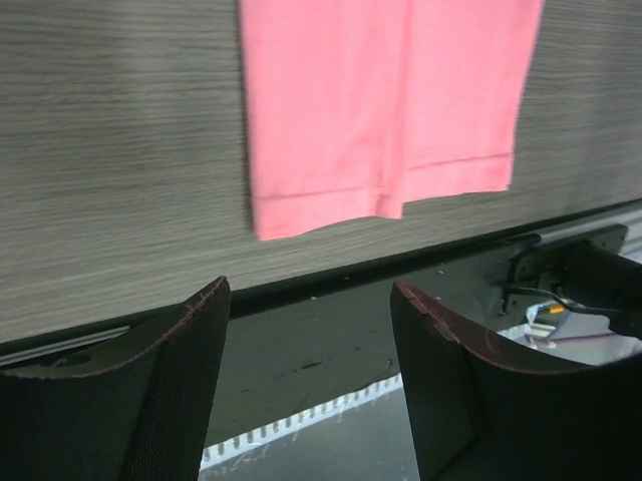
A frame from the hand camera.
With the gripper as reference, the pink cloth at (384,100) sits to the right.
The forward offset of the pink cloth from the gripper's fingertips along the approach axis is 14.5 centimetres.
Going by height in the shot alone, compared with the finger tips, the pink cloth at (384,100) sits higher.
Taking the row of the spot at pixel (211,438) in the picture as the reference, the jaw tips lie above it.
